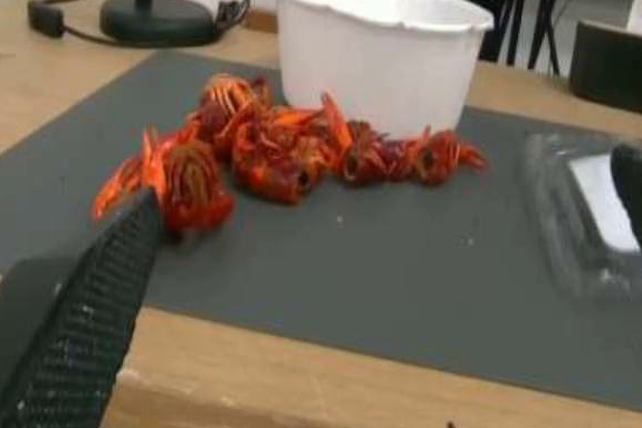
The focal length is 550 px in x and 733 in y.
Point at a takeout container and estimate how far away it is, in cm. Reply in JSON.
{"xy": [391, 46], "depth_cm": 45.7}
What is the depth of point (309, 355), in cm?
26.9
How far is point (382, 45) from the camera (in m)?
0.457
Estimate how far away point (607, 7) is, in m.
2.582
